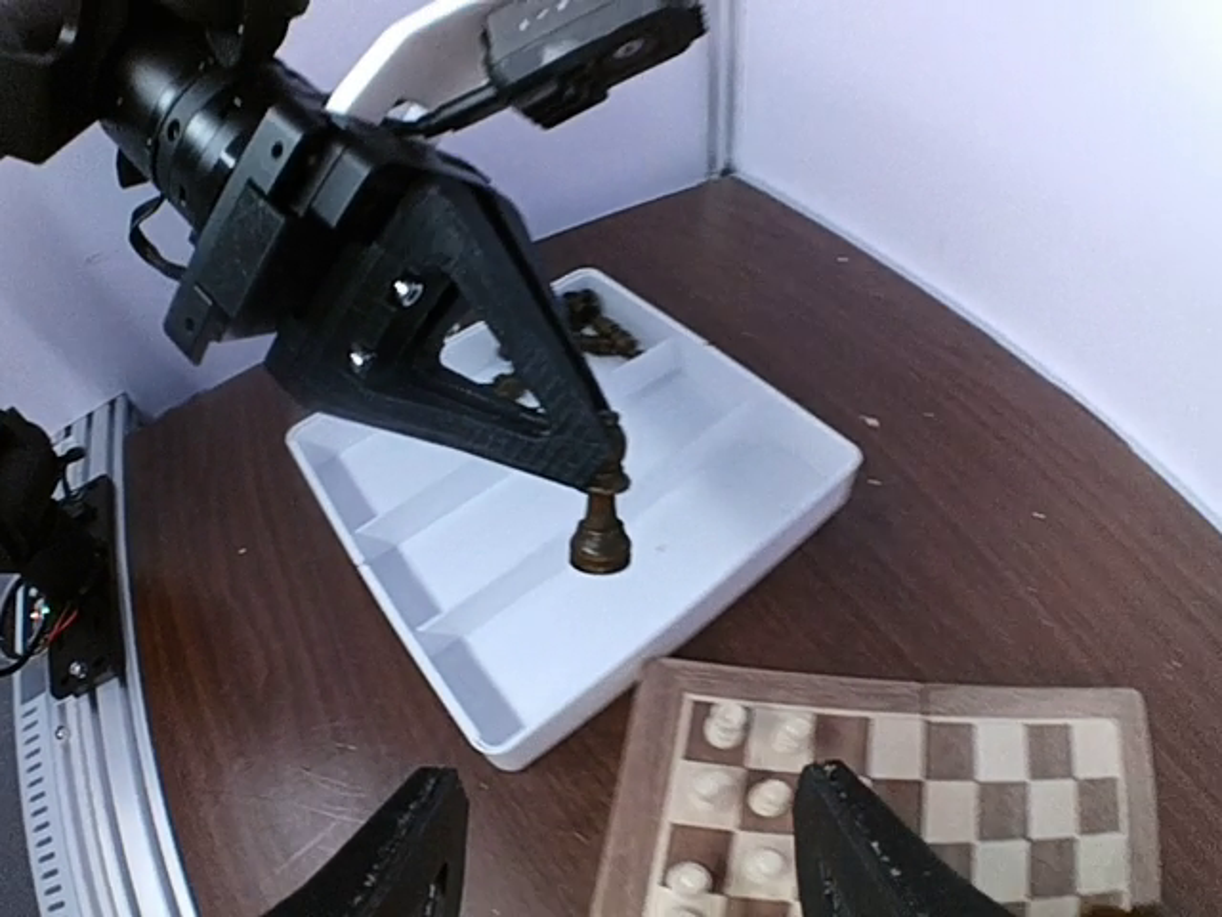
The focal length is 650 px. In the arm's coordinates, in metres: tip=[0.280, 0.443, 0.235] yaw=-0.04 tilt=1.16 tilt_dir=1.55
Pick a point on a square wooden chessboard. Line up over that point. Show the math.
Square wooden chessboard: pixel (1024, 784)
Where the gripper would land: (653, 889)
Error right in the image ≈ 0.185 m
Error up in the image ≈ 0.025 m
Image right, in the arm's axes = (cos(yaw), sin(yaw)) = (cos(-0.04), sin(-0.04)) = (0.999, -0.040)
Image up, in the arm's axes = (-sin(yaw), cos(yaw)) = (0.040, 0.999)
Move = error right × image right + error up × image up = 0.185 × (0.999, -0.040) + 0.025 × (0.040, 0.999) = (0.186, 0.018) m
New position = tip + move = (0.280, 0.443) + (0.186, 0.018) = (0.466, 0.461) m
Length of the move = √(0.186² + 0.018²) = 0.187 m
Lined up before the move (within 0.02 m)? 0.187 ≥ 0.02, so no
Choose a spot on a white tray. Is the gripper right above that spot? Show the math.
White tray: pixel (527, 644)
Where the gripper would land: (653, 889)
Error right in the image ≈ -0.065 m
Error up in the image ≈ 0.133 m
Image right, in the arm's axes = (cos(yaw), sin(yaw)) = (cos(-0.04), sin(-0.04)) = (0.999, -0.040)
Image up, in the arm's axes = (-sin(yaw), cos(yaw)) = (0.040, 0.999)
Move = error right × image right + error up × image up = -0.065 × (0.999, -0.040) + 0.133 × (0.040, 0.999) = (-0.060, 0.135) m
New position = tip + move = (0.280, 0.443) + (-0.060, 0.135) = (0.220, 0.578) m
Length of the move = √((-0.060)² + 0.135²) = 0.148 m
Lined up (within 0.02 m)? 0.148 ≥ 0.02, so no
